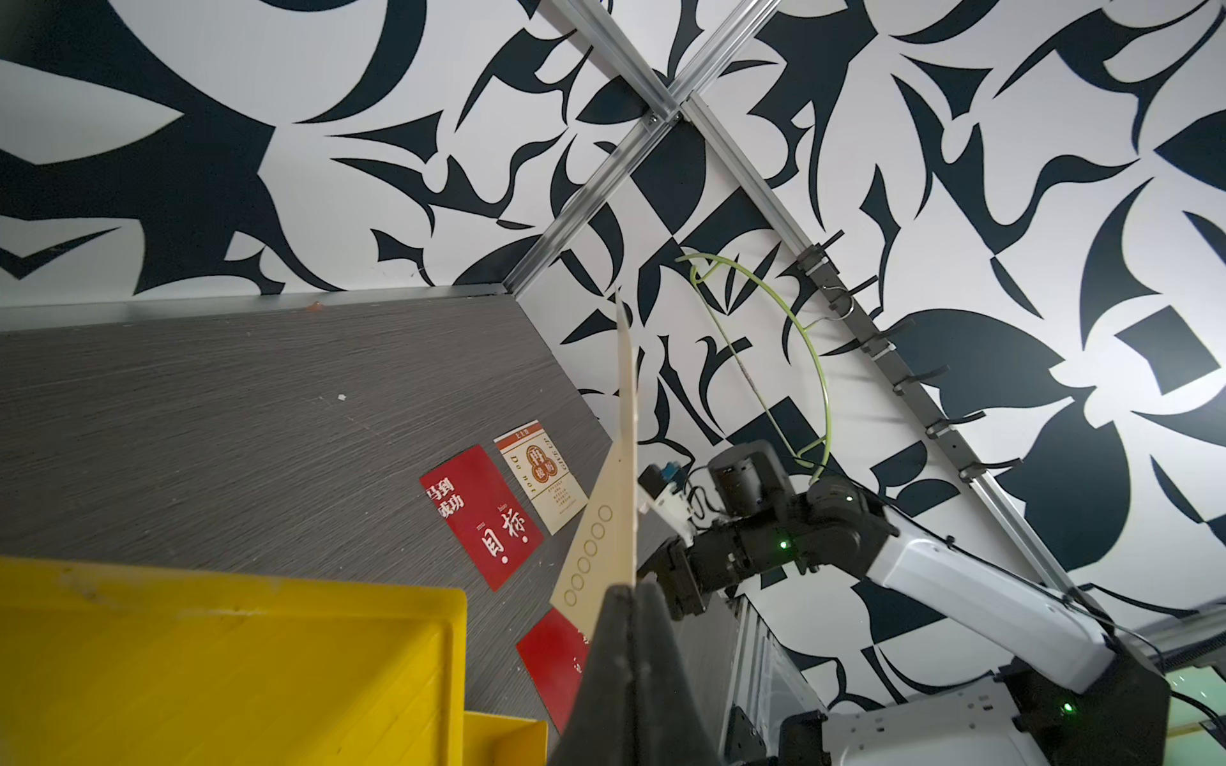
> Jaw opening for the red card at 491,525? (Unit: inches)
Side to side, the width of the red card at 491,525 is about 3.4 inches.
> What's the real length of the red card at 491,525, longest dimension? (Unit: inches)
At its longest, the red card at 491,525 measures roughly 5.6 inches.
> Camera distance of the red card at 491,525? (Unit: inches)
The red card at 491,525 is at a depth of 19.9 inches.
